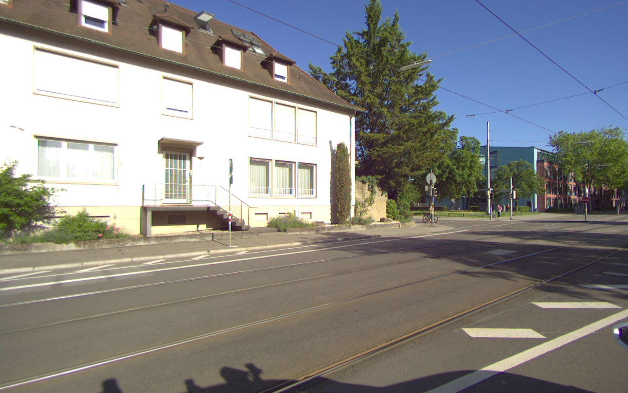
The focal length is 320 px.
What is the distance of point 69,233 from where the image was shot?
425 inches

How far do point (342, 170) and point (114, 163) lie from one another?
11907mm

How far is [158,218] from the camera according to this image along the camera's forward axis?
560 inches

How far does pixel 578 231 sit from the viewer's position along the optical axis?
52.8 feet

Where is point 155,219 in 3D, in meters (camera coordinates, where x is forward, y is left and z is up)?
(14.15, 7.06, -0.89)

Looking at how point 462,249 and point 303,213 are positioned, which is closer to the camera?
point 462,249

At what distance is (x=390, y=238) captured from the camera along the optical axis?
13.8 metres

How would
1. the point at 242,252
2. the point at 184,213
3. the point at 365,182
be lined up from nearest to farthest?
the point at 242,252 → the point at 184,213 → the point at 365,182

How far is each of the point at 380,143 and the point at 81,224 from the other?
1971cm

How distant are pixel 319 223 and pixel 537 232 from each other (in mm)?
11073

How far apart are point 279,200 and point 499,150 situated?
233 ft

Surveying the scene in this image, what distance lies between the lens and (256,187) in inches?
700

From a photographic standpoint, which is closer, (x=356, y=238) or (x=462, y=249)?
(x=462, y=249)

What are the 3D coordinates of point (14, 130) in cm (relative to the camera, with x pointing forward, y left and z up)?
(1133, 1061, 230)

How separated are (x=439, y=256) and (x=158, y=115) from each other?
12.7 metres

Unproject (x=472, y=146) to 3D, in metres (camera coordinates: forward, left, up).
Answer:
(40.79, -19.78, 6.32)

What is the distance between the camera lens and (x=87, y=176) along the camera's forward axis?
41.9 feet

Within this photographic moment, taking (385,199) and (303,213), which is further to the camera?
(385,199)

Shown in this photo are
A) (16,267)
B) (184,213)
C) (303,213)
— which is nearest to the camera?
(16,267)

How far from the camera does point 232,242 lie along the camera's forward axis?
42.2ft

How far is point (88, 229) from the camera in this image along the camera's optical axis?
1157cm

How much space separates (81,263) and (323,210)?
13256 millimetres

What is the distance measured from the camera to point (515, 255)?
29.5 feet
